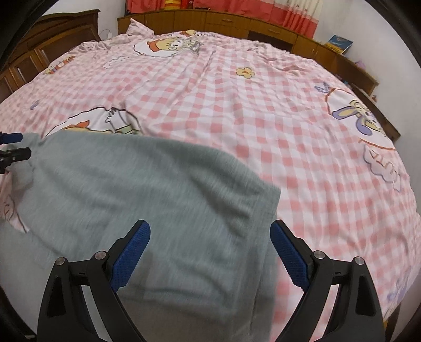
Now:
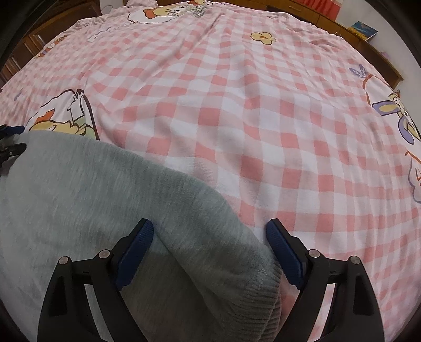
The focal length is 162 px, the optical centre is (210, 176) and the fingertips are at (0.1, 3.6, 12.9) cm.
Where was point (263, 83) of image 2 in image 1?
[245, 109]
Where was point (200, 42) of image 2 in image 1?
[201, 78]
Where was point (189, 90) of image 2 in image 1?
[201, 114]
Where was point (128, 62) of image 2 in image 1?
[154, 92]
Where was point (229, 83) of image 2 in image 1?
[224, 109]
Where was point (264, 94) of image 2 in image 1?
[245, 115]
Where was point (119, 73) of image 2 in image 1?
[149, 99]
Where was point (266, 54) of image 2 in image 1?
[247, 87]
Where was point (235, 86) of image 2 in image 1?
[228, 112]
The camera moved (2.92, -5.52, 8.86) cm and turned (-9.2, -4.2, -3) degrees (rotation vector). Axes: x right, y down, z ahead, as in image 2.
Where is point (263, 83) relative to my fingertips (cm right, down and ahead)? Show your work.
Match in image 1: (245, 109)
Lens distortion: too large to triangulate
Estimated depth: about 14.1 cm
Right of the camera: about 5.5 cm
Down from the camera: about -9.6 cm
From the fingertips = (right, down, depth) - fingertips = (5.5, -9.6, 14.1) - (0.1, 3.6, 12.9) = (5.4, -13.2, 1.2) cm
Between the fingers? no
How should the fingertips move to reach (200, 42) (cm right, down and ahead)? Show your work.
Match in image 1: (201, 78)
Lens distortion: too large to triangulate
Estimated depth: about 18.7 cm
Right of the camera: about -1.7 cm
Down from the camera: about -20.9 cm
From the fingertips = (right, down, depth) - fingertips = (-1.7, -20.9, 18.7) - (0.1, 3.6, 12.9) = (-1.8, -24.5, 5.8) cm
Between the fingers? no
